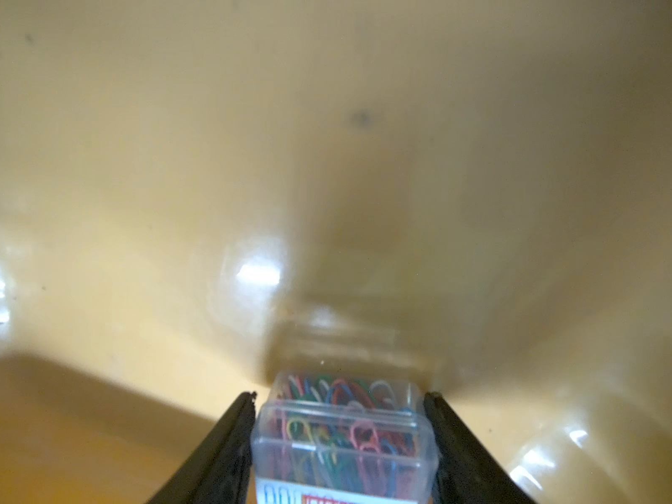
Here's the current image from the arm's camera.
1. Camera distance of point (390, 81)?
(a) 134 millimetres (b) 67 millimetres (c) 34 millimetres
b
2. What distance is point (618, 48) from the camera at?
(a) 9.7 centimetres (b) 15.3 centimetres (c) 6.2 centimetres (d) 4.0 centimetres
c
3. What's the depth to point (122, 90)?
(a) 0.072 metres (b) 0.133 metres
a
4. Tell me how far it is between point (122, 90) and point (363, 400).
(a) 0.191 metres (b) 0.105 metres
b
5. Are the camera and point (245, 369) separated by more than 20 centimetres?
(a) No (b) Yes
a
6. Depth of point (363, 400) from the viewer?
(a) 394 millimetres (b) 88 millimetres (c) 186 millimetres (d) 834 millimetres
b
